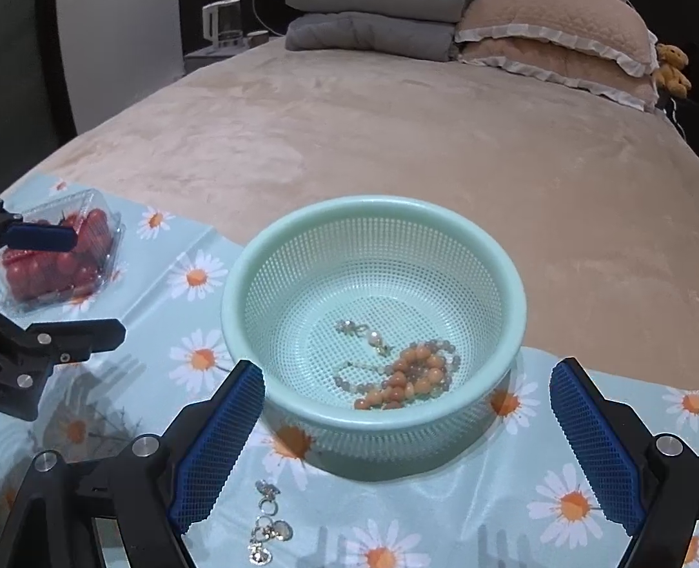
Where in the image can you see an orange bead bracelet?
(409, 376)

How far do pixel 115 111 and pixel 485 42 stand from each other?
1798 millimetres

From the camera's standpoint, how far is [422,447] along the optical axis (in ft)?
0.846

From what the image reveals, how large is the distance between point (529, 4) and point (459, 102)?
0.600m

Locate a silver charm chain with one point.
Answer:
[267,528]

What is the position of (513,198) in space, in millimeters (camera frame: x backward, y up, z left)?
(-478, 111, -213)

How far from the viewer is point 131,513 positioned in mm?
58

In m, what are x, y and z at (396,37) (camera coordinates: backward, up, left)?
(-1.099, 0.795, -0.132)

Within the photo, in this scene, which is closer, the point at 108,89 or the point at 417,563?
the point at 417,563

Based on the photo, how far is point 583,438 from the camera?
0.084 metres

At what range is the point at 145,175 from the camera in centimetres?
55.1

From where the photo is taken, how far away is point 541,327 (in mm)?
326

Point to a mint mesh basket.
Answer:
(371,204)

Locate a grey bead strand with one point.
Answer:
(348, 378)

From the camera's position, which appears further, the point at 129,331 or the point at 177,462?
the point at 129,331

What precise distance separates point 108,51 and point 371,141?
5.917 feet

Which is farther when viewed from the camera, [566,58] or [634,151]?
[566,58]

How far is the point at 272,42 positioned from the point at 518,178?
4.069 feet

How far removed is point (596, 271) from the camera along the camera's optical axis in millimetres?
374

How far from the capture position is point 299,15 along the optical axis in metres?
1.291

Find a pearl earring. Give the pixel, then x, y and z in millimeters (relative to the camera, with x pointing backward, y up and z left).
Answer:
[375,340], at (-324, -47, -21)

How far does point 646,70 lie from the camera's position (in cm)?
81.6
